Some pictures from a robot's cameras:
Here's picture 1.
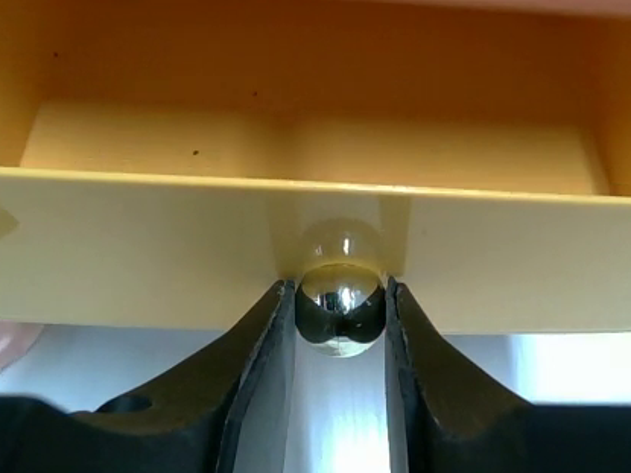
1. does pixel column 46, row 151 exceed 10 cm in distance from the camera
Yes
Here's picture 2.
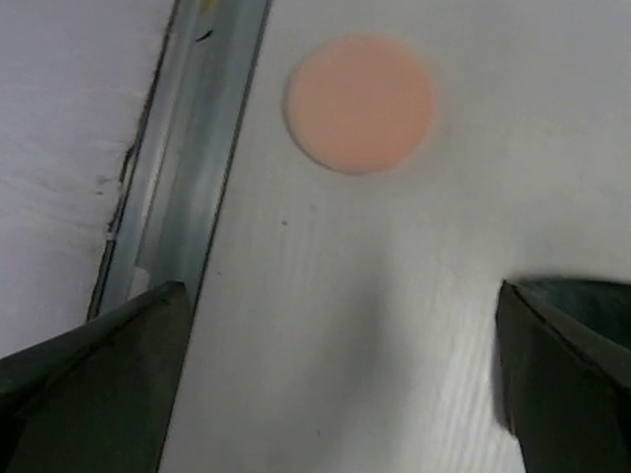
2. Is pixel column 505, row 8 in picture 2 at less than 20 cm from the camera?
No
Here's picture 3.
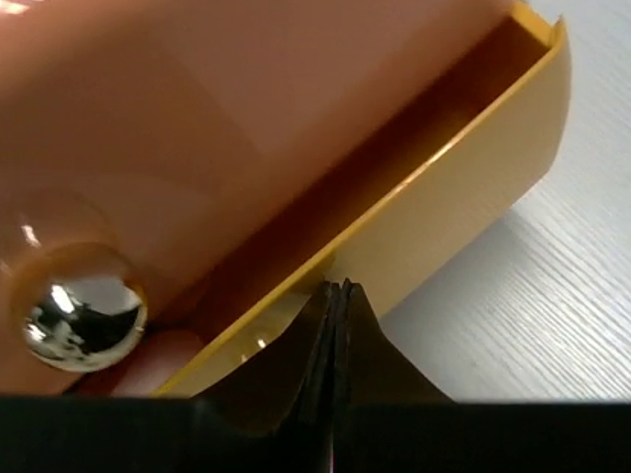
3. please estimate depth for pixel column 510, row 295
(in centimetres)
~28.5 cm
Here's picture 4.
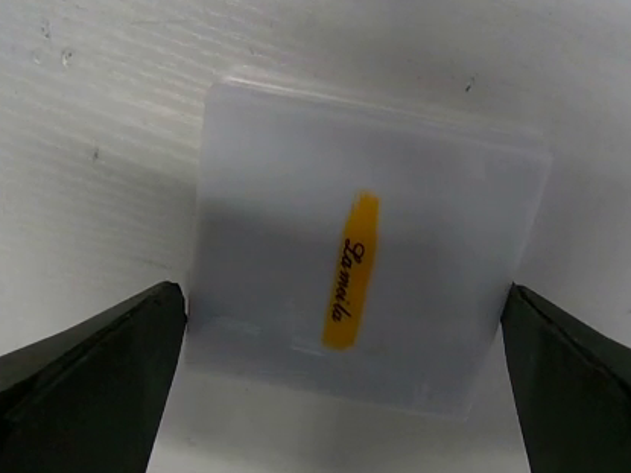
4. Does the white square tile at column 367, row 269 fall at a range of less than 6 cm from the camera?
No
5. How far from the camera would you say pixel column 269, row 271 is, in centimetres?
~14.7 cm
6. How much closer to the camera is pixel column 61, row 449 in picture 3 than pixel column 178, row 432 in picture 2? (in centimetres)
20.9 cm
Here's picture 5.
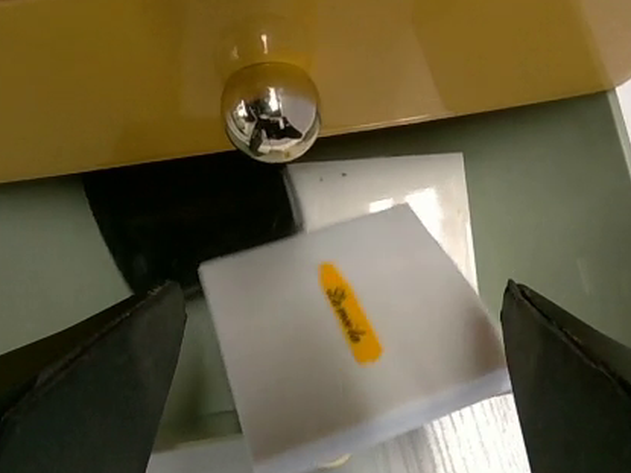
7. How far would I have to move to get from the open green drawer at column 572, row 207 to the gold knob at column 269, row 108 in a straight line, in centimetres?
~10.9 cm
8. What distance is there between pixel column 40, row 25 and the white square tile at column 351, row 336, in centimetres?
~10.5 cm
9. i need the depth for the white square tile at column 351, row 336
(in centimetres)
~16.6 cm
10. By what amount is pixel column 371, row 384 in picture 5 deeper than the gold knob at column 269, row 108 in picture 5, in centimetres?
~3.0 cm
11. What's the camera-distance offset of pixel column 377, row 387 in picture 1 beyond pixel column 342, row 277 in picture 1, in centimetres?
~13.3 cm
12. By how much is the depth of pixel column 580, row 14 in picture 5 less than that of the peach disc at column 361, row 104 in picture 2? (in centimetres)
11.4 cm
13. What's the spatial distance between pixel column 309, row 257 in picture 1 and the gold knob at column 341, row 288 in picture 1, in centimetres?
~1.1 cm
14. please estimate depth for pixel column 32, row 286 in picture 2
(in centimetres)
~24.6 cm
